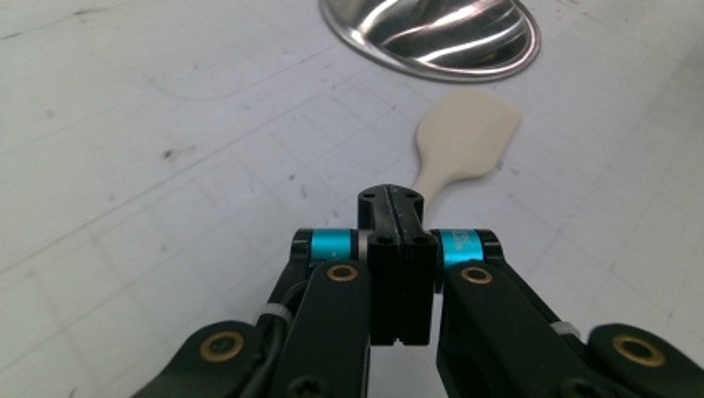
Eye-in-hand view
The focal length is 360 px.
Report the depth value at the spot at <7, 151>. 0.142 m from the camera.
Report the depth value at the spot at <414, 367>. 0.116 m from the camera.
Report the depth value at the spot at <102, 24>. 0.194 m from the camera.
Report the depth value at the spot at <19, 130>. 0.149 m from the camera.
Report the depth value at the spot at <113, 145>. 0.150 m from the camera.
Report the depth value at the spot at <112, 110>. 0.161 m from the camera.
